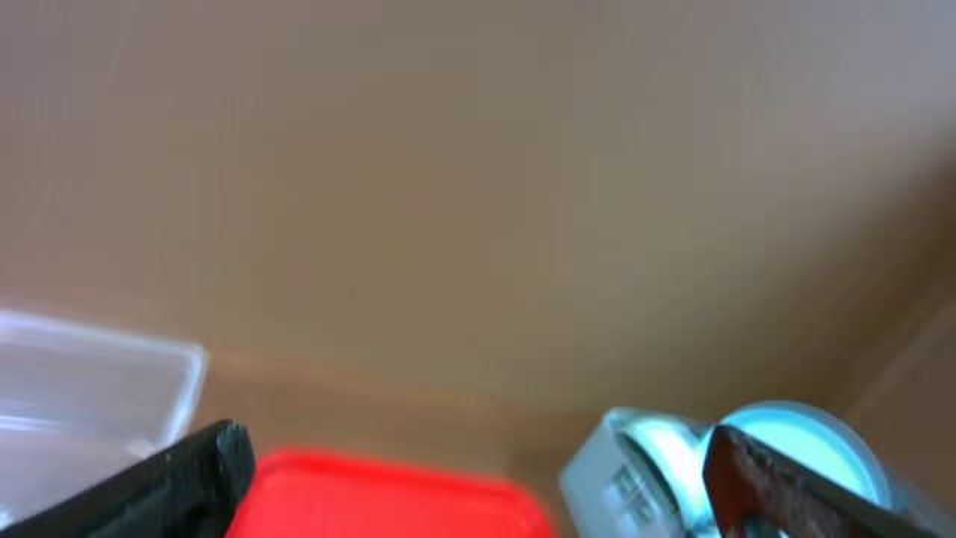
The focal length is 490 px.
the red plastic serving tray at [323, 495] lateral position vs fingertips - Left by 138 mm
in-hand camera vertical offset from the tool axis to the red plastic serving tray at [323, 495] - Down by 298 mm
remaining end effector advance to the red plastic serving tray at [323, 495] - 239 mm
